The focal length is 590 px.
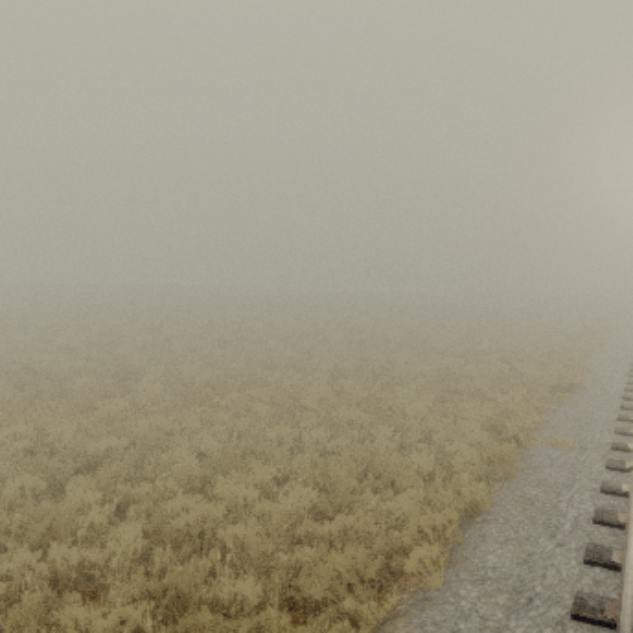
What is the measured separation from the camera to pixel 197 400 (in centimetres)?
1469

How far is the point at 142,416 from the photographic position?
13.1 m

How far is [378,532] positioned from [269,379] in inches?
373

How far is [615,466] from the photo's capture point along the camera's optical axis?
29.3 feet

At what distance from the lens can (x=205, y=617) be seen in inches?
226

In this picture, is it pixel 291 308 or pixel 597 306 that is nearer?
pixel 291 308

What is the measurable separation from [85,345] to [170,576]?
1633cm

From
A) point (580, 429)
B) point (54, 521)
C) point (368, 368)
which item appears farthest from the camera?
point (368, 368)

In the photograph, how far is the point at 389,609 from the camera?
20.8 ft

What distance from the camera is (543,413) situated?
1390 centimetres

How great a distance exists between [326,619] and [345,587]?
34cm

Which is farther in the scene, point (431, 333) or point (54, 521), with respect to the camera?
point (431, 333)

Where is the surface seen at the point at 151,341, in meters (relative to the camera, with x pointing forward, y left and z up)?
(24.45, 6.15, -0.86)

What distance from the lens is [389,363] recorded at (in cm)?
1915

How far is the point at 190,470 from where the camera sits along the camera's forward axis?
32.8 feet

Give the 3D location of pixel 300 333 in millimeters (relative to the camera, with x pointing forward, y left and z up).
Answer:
(26244, 494, -698)

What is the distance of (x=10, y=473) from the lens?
10499 millimetres

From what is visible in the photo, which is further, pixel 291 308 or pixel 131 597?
pixel 291 308

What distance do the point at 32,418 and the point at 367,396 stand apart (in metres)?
6.98

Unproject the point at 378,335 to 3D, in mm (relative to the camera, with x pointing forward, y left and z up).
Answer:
(26102, -2864, -819)

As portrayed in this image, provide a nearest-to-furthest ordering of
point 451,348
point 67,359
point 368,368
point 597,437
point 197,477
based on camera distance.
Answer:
point 197,477, point 597,437, point 368,368, point 67,359, point 451,348

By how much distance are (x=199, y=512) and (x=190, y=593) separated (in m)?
1.46
